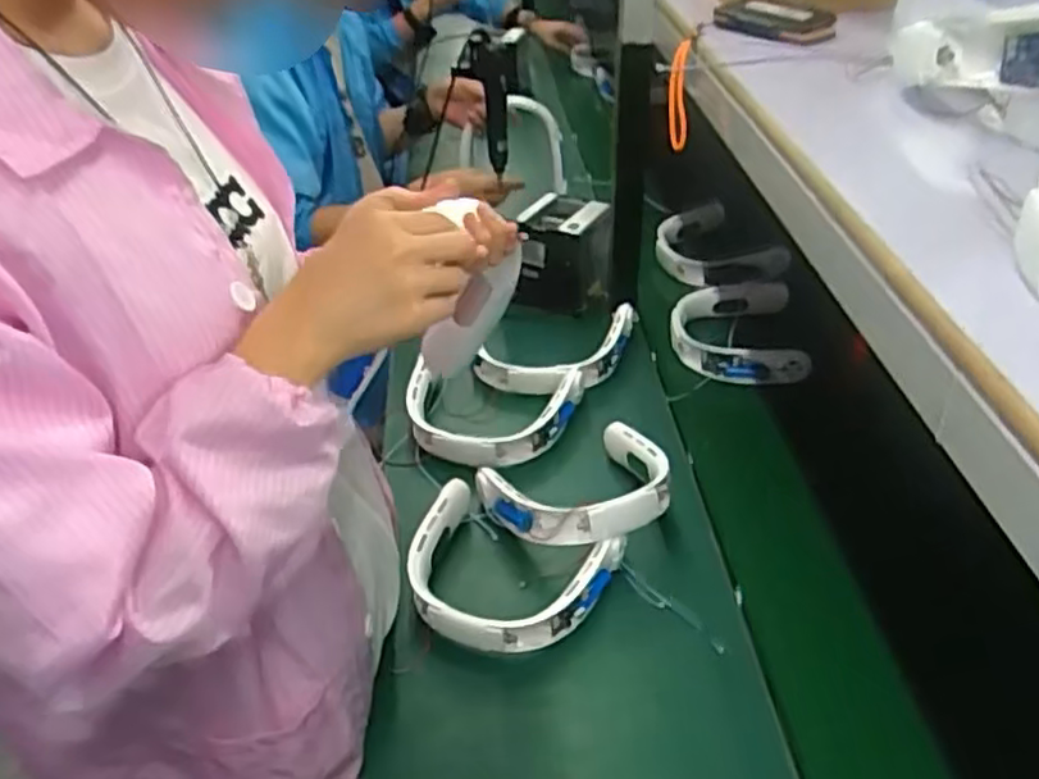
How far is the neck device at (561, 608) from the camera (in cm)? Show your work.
Endpoints: (410, 544), (593, 610)
Actual size ≈ 21.8 cm
Size in pixels = √((593 - 410)² + (610 - 544)²) = 195 px
Focal length ≈ 830 px
Distance from the camera = focal length · actual size / size in pixels = 830 · 21.8 / 195 = 92.8 cm
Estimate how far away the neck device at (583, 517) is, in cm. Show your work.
Endpoints: (493, 521), (669, 460)
Actual size ≈ 22.4 cm
Size in pixels = √((669 - 493)² + (521 - 460)²) = 186 px
Distance from the camera = focal length · actual size / size in pixels = 830 · 22.4 / 186 = 100.0 cm
